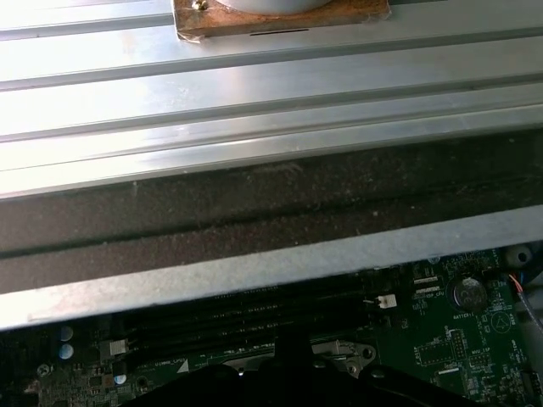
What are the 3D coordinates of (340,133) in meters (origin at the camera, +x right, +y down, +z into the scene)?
(0.048, -0.052, 0.236)

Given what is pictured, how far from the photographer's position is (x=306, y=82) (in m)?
0.242

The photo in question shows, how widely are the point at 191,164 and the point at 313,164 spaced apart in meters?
0.186

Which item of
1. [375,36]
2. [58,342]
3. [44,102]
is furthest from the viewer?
[375,36]

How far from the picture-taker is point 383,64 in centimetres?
24.7

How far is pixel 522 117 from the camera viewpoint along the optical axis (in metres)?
0.244

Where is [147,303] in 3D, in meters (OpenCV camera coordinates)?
(-0.018, 0.014, 0.048)

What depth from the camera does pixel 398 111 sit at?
24.1cm

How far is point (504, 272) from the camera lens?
205 mm

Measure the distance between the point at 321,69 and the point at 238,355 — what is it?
0.657ft

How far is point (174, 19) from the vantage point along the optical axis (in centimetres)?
23.7

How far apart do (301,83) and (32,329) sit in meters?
0.227

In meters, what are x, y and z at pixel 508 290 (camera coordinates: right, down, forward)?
(0.145, 0.051, 0.204)

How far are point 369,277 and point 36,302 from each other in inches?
6.96

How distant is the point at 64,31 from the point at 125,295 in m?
0.270

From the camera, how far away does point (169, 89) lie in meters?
0.235

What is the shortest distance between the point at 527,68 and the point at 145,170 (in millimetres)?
291

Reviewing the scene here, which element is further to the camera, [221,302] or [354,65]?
[354,65]

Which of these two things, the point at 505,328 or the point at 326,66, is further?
the point at 326,66

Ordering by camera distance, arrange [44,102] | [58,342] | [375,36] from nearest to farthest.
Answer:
1. [58,342]
2. [44,102]
3. [375,36]

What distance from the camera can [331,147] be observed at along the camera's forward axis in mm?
233

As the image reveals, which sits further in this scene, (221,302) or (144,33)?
(144,33)

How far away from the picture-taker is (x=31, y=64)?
233mm
